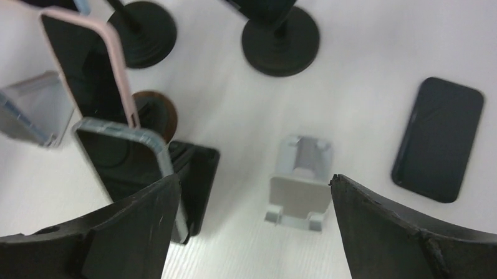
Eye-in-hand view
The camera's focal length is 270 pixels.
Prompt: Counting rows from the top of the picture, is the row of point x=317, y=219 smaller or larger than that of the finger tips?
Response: The row number is larger for point x=317, y=219.

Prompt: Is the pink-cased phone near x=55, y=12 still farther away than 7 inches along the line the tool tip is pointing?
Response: No.

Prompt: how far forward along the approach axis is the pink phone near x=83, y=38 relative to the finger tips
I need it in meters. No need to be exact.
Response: About 0.13 meters along the axis.

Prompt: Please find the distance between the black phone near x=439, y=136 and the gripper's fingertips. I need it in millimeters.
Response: Around 287 millimeters to the black phone near x=439, y=136.

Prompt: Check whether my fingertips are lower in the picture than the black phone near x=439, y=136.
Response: Yes.

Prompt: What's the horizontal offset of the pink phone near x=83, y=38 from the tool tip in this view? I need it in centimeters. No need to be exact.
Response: Just about 15 centimeters left.

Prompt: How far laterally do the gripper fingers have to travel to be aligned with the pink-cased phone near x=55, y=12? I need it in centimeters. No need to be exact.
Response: From here, 17 centimeters left.

